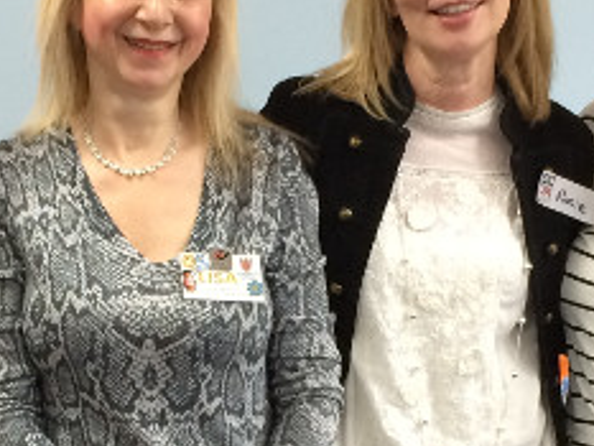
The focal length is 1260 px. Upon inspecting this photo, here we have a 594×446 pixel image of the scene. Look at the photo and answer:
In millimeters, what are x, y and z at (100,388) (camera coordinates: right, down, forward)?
(-252, 212, 1597)

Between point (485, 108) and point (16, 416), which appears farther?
point (485, 108)

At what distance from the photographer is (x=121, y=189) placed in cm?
170

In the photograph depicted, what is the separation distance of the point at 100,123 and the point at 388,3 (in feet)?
1.64

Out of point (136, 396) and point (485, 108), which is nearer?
point (136, 396)

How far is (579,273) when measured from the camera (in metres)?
1.90

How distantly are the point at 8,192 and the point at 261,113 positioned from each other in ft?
1.58

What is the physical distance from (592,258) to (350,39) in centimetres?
50

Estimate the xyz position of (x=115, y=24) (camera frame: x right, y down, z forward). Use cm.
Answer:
(-24, -26, 168)

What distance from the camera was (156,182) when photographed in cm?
172

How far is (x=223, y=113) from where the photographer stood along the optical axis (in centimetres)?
180

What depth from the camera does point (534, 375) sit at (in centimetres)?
189

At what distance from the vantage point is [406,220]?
1.84 meters

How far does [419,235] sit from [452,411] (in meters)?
0.26

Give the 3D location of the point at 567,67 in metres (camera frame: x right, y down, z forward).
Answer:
(0.66, -0.38, 3.16)

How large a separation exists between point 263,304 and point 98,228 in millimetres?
241

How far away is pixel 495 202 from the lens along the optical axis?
1881mm

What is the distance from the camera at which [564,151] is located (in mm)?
1922

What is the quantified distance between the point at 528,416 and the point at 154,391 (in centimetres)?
59

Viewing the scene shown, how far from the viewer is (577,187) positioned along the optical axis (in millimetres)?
1918
